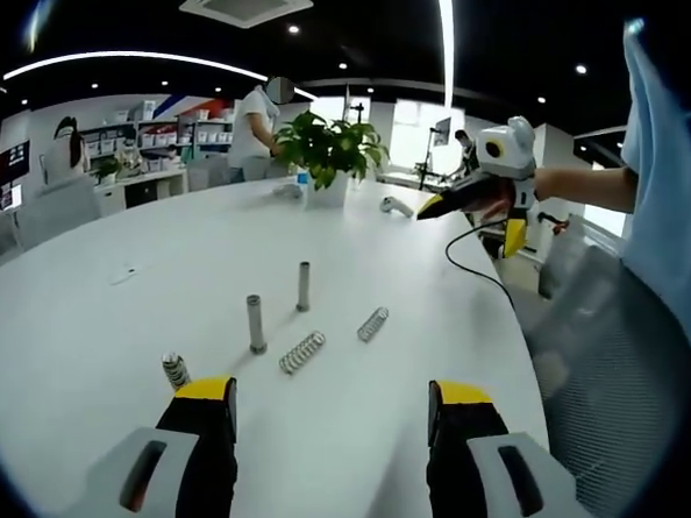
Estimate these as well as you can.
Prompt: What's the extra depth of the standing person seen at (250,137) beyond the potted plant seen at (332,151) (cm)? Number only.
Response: 58.9

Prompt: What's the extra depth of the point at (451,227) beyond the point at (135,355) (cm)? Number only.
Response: 63.3

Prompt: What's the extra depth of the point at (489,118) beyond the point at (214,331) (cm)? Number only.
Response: 387.7

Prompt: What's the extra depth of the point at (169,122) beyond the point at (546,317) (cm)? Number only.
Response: 343.2

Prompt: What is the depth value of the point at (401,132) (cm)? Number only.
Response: 498.8

